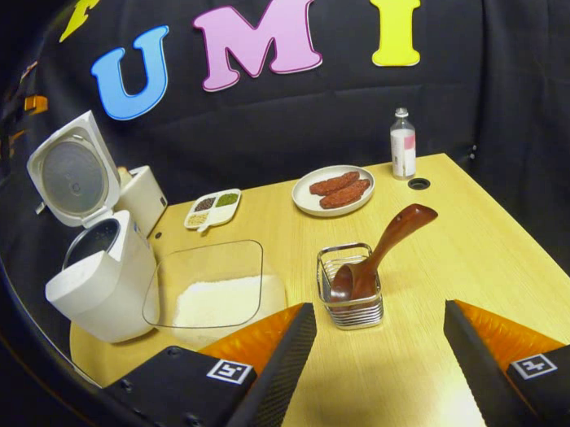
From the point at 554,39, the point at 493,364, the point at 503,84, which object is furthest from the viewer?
the point at 503,84

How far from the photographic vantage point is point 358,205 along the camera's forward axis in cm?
53.7

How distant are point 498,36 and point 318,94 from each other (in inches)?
26.67

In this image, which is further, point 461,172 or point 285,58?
point 285,58

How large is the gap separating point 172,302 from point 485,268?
22.66 inches

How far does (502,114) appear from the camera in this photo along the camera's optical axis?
589mm

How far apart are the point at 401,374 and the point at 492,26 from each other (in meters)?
1.102

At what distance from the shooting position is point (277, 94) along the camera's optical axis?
2.281ft

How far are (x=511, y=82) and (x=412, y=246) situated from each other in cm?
73.9

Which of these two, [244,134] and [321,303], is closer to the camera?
[321,303]

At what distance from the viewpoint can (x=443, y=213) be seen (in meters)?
0.449

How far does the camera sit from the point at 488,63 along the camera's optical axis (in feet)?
1.779

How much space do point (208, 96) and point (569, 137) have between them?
3.574 feet

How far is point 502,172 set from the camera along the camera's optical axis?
68.1cm

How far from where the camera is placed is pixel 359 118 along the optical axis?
0.738m

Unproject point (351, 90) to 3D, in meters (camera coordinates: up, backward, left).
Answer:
(0.419, -0.683, -0.175)

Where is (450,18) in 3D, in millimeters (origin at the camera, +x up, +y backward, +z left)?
(734, -480, -458)

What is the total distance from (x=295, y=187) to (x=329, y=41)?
0.489 meters

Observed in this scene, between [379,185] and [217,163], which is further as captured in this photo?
[217,163]

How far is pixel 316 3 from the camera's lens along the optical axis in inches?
20.03

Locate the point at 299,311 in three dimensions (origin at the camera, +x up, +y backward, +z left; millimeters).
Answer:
(-61, -136, -4)

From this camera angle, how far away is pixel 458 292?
11.94 inches

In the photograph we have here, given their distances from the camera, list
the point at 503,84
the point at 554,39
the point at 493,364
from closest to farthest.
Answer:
the point at 493,364 < the point at 554,39 < the point at 503,84
